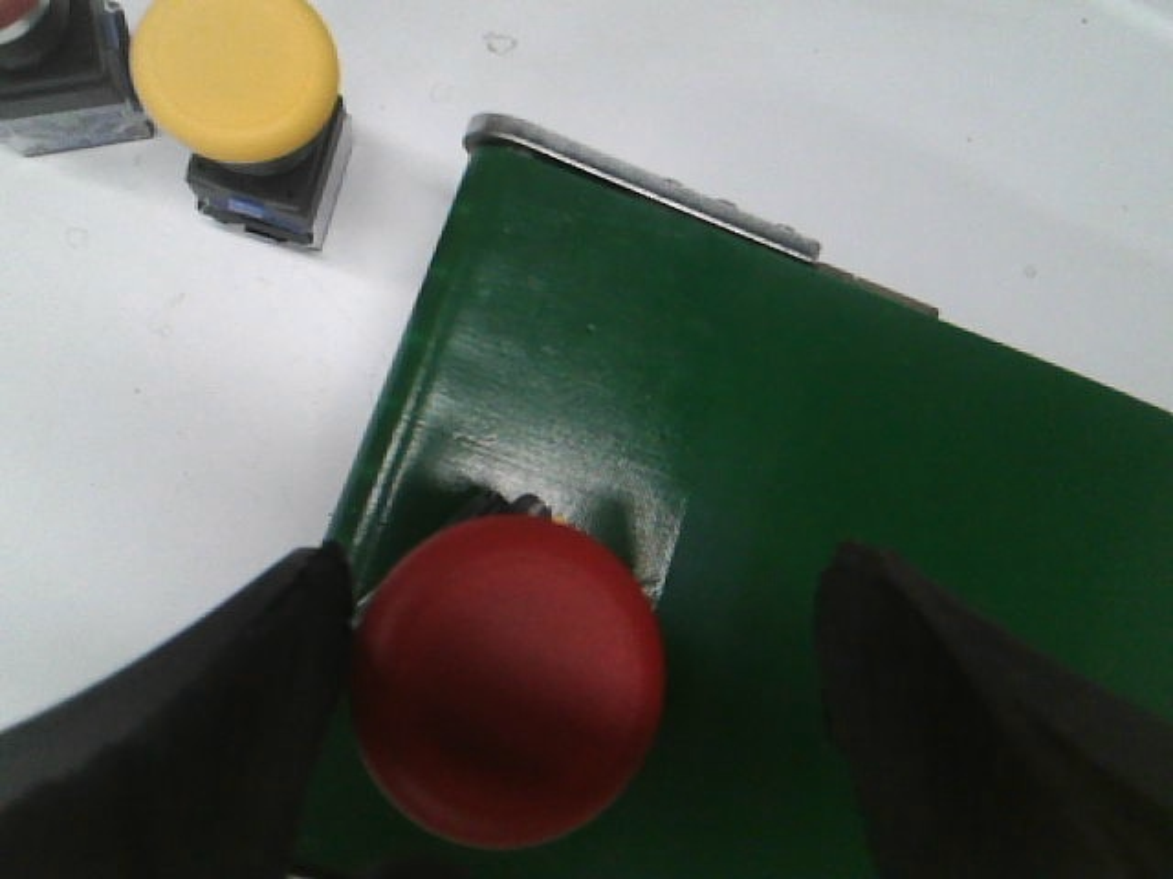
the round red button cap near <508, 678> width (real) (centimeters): 4.2
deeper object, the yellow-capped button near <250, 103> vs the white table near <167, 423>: white table
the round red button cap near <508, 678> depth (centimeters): 11.4
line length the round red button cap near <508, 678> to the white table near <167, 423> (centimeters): 16.2
